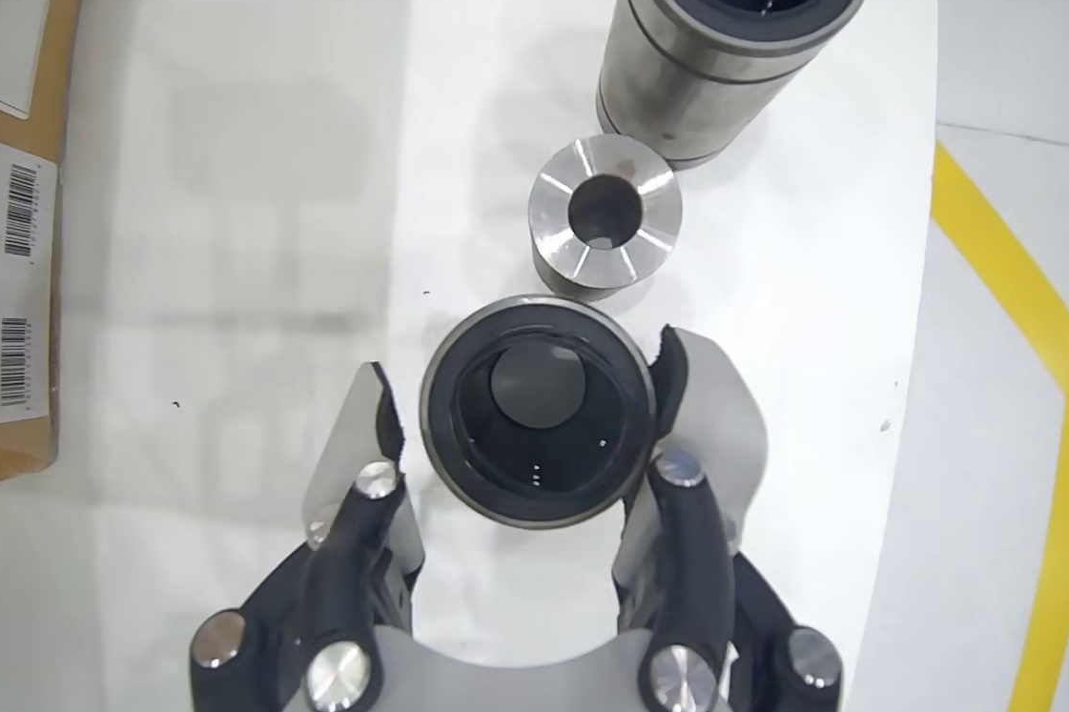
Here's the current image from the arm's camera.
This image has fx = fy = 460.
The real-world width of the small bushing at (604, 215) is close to 0.037 m.
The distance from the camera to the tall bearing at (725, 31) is 0.086 m.
